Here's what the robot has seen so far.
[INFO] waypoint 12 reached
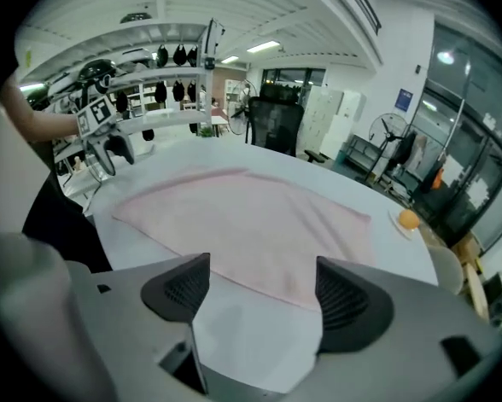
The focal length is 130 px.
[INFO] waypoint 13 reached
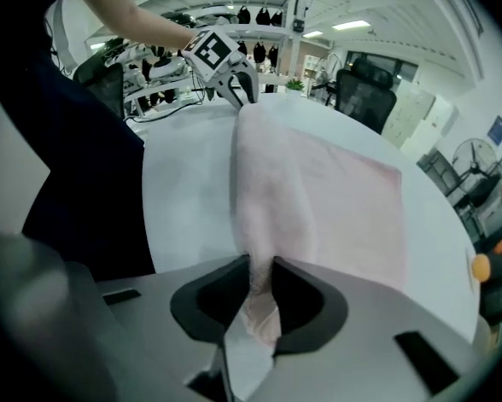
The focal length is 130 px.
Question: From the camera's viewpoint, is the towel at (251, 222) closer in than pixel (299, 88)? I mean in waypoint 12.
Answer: yes

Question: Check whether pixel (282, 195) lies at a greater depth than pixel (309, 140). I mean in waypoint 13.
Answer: no

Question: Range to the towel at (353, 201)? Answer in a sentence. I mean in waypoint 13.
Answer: It's about 140 millimeters away.

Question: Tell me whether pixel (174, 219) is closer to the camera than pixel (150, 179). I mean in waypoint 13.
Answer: yes

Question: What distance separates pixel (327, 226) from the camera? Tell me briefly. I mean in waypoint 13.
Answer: Looks like 123 millimeters.

